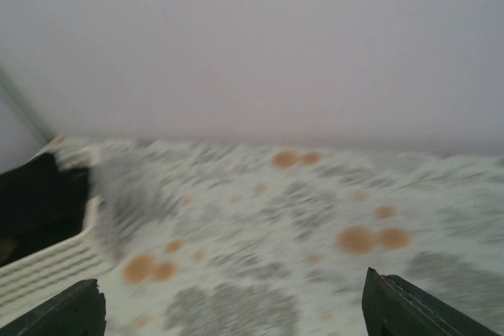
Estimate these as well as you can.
### Would the gripper have to move left or right to meet the basket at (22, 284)?
Left

### How far away along the pointing direction is the basket from the gripper fingertips?
254 mm

